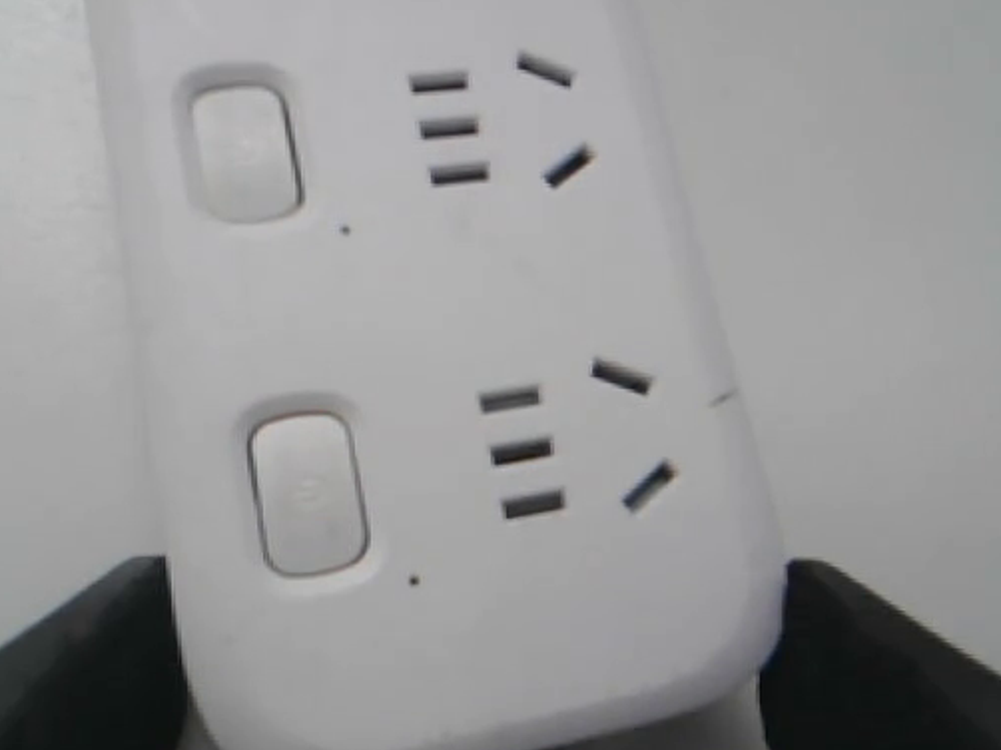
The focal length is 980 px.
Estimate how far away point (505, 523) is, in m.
0.10
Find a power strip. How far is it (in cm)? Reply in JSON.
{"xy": [475, 639], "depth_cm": 9.5}
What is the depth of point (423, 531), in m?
0.10
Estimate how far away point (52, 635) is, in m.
0.10
